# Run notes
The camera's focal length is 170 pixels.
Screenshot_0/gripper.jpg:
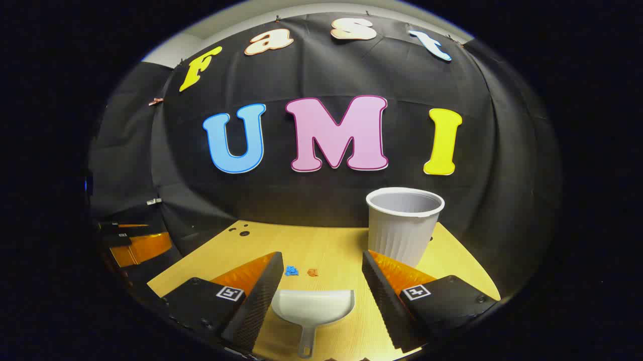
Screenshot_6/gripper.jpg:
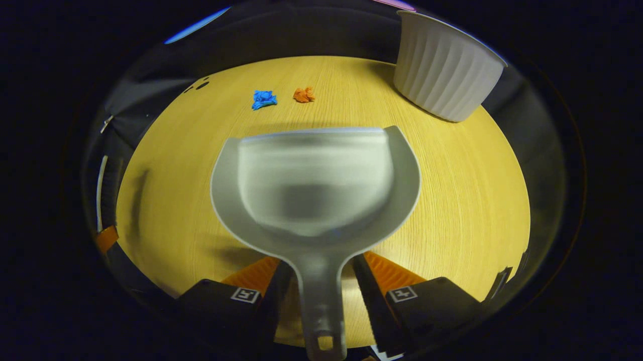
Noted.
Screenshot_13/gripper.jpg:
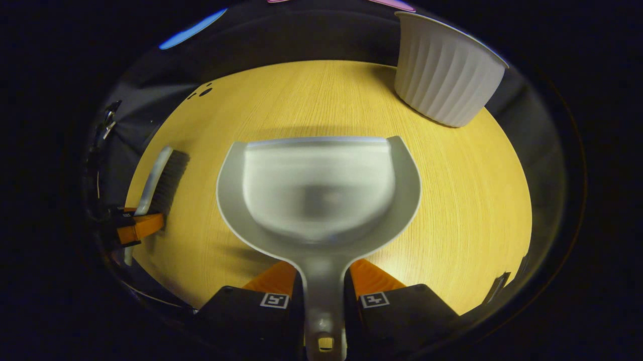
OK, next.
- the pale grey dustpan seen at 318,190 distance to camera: 6.8 inches
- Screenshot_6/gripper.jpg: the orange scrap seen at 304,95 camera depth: 8.4 inches
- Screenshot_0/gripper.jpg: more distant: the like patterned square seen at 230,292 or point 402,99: point 402,99
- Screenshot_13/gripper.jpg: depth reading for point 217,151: 9.1 inches
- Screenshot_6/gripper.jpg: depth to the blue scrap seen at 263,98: 8.4 inches
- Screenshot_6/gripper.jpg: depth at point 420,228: 5.9 inches
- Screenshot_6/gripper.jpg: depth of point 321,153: 7.2 inches
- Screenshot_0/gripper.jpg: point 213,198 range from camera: 28.1 inches
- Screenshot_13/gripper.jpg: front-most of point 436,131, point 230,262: point 230,262
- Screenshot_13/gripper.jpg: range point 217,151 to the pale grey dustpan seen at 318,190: 8.0 inches
